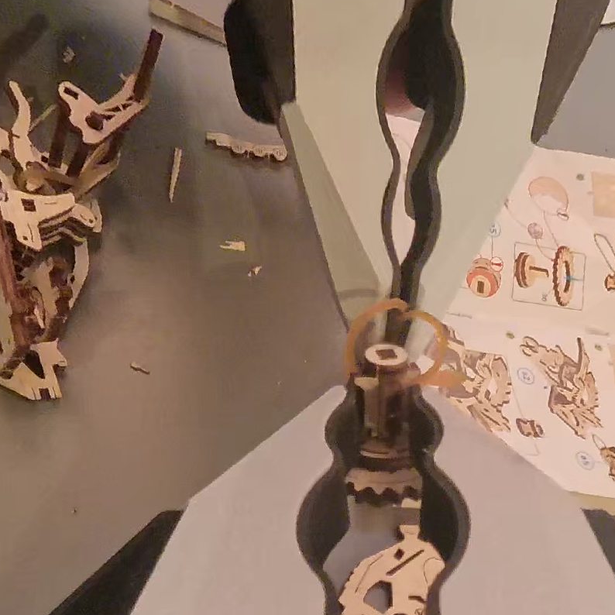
[request] Can you tell how far the surface at (x=489, y=575) is from the camera? Answer in cm. Just the number.
[reply] 7.4
[request] Can you tell how far the surface at (x=78, y=164) is from the camera? Answer in cm. Just the number.
[reply] 22.3
[request] Can you tell how far the surface at (x=112, y=585) is from the camera? Answer in cm. Just the number.
[reply] 7.8
